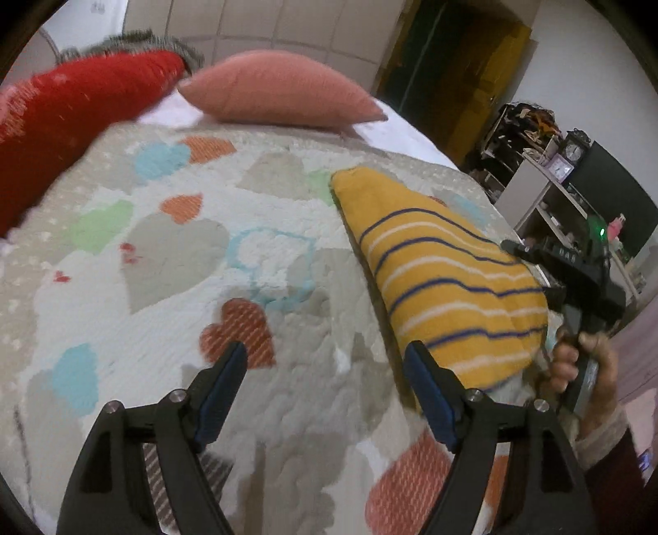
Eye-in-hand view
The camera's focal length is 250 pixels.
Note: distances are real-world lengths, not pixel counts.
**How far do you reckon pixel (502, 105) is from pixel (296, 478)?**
My estimate is 282.8cm.

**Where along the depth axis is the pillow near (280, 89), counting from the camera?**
I'd say 38.2cm.

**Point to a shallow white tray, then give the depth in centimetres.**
I can't find the shallow white tray in this picture.

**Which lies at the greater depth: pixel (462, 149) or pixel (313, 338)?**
It would be pixel (462, 149).

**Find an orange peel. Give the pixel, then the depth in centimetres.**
I can't tell, because I don't see any orange peel.

